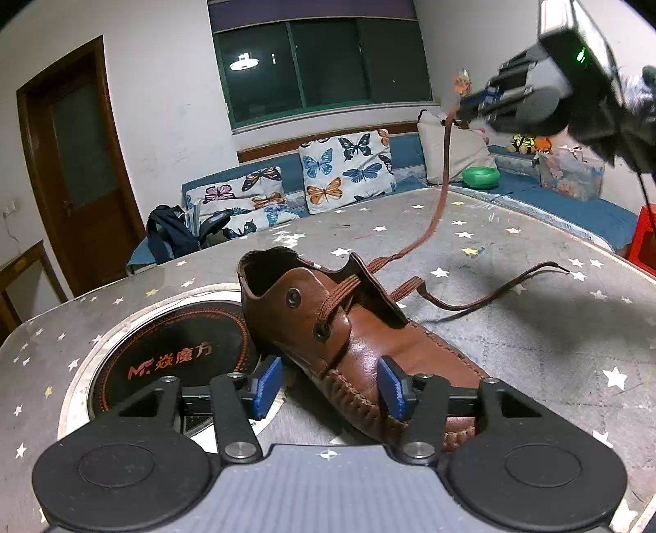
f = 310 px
1. What distance is point column 165, row 130 from the camera at (centimetres)? Write numbers in words.
one hundred sixty centimetres
2. As seen in the photo, which lies farther from the camera: point column 437, row 84 or point column 244, row 184?
point column 437, row 84
3. Compute the norm of the vector from point column 437, row 84 to point column 244, row 184. Use centimetres. Write numbers in words.
two hundred twenty-six centimetres
4. Point column 525, row 201 vs point column 550, row 258: how much deeper into the scene is the first (centimetres)? Write numbers in words.
one hundred seven centimetres
